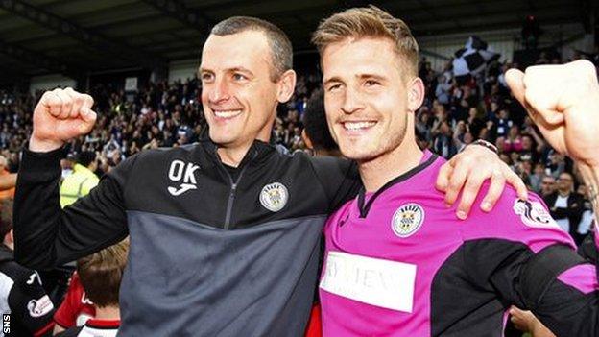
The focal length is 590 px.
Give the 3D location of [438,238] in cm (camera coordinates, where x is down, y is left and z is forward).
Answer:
(18, -36, 154)

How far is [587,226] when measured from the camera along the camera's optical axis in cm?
643

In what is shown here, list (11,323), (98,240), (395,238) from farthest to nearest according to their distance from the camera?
1. (11,323)
2. (98,240)
3. (395,238)

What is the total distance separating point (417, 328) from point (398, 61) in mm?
799

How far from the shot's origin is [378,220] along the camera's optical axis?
168 centimetres

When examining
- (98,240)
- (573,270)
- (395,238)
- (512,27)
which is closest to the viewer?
(573,270)

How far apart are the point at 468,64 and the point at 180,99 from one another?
9.75 metres

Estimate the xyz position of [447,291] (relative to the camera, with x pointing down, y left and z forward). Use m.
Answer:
(0.31, -0.38, 1.50)

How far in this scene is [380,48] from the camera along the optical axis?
180 cm

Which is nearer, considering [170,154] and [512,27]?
[170,154]

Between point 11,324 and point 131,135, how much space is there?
16497 mm

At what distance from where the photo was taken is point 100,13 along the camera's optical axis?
18016 millimetres

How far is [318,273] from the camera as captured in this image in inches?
73.4

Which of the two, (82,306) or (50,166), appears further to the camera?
(82,306)

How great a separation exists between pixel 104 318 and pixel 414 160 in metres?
1.48

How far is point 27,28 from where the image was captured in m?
20.1

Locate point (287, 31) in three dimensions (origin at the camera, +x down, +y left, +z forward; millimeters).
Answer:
(-4013, 351, 17172)

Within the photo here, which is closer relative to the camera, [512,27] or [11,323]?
[11,323]

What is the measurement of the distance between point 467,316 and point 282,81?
3.25 ft

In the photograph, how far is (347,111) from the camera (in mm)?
1766

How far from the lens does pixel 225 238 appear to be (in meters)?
1.73

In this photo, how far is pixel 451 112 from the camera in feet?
37.4

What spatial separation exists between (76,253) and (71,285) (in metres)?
1.36
